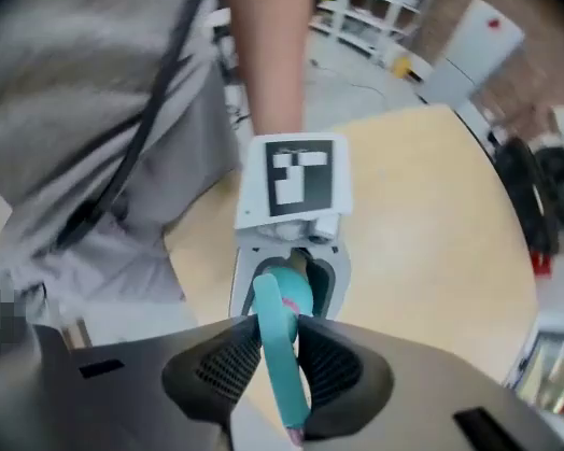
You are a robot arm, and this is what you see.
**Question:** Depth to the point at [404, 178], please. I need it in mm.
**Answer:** 313 millimetres.

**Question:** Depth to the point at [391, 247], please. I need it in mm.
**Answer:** 280 millimetres.

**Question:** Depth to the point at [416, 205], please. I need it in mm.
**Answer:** 297 millimetres.

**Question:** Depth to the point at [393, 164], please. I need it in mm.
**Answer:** 322 millimetres.

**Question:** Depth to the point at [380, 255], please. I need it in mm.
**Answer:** 277 millimetres.

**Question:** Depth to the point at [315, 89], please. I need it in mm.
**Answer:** 1554 millimetres.

